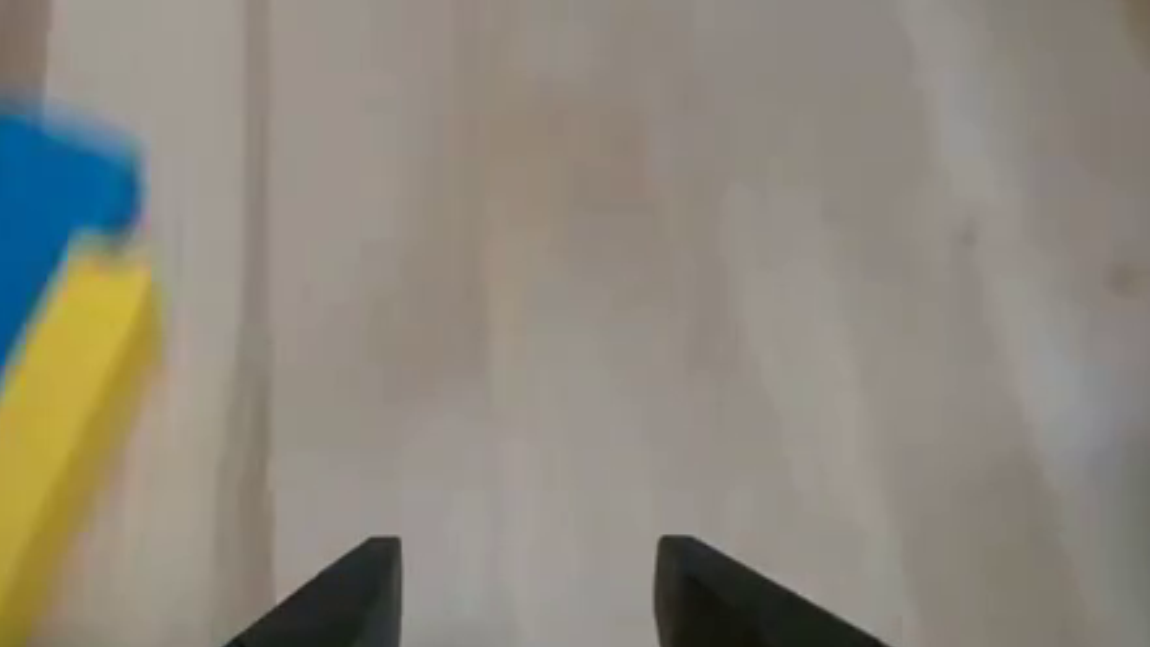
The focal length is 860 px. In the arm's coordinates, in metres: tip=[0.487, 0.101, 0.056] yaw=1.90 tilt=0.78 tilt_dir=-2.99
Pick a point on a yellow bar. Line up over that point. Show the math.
Yellow bar: at (14, 481)
Where the gripper would land: (454, 640)
Gap right in the picture ≈ -0.075 m
Gap up in the picture ≈ 0.017 m
Picture right, in the arm's axes = (cos(yaw), sin(yaw)) = (cos(1.90), sin(1.90)) = (-0.323, 0.946)
Picture up, in the arm's axes = (-sin(yaw), cos(yaw)) = (-0.946, -0.323)
Move = gap right * picture right + gap up * picture up = -0.075 * (-0.323, 0.946) + 0.017 * (-0.946, -0.323) = (0.008, -0.076) m
Goal = tip + move = (0.487, 0.101) + (0.008, -0.076) = (0.495, 0.025) m
Distance to move = sqrt(0.008^2 + (-0.076)^2) = 0.076 m
Lined up to begin with (within 0.02 m)? 0.076 >= 0.02, so no
